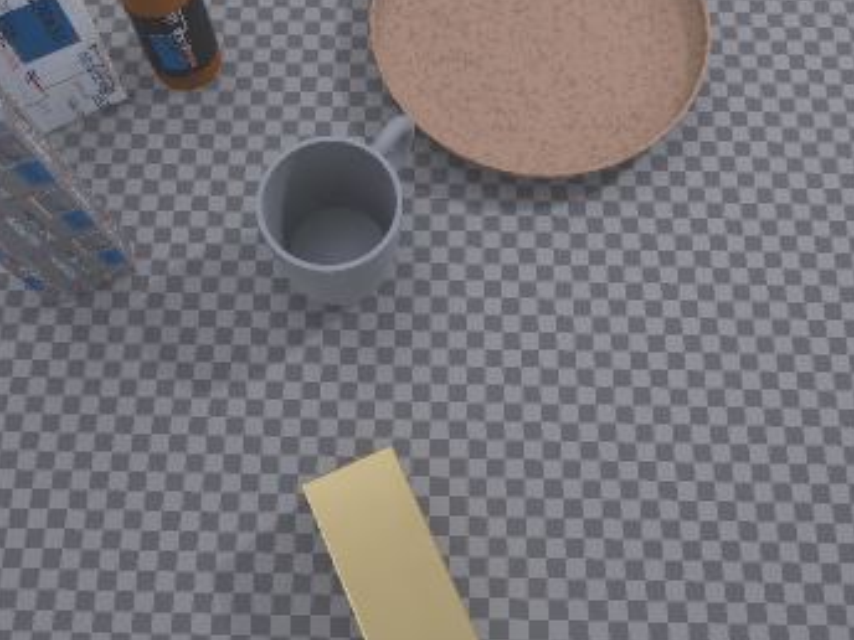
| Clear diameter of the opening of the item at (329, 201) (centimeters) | 7.0 cm |
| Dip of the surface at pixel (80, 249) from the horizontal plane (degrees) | 90° |
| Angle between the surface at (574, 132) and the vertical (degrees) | 89° |
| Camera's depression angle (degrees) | 74° |
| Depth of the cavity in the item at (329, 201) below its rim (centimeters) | 7.5 cm |
